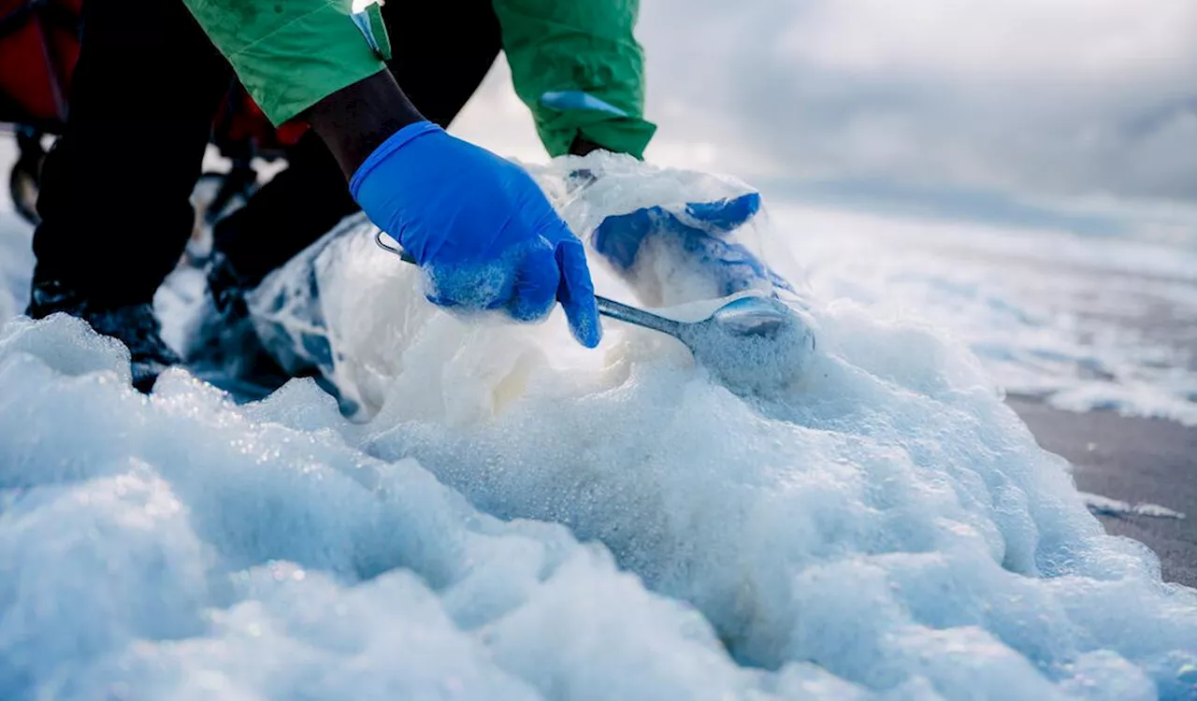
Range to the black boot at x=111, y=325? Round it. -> ~0.79 m
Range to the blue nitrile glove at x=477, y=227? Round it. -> ~0.60 m
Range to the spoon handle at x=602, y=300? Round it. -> ~0.65 m
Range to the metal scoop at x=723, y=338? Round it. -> ~0.66 m
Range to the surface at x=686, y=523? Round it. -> ~0.55 m
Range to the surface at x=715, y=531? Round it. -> ~0.54 m
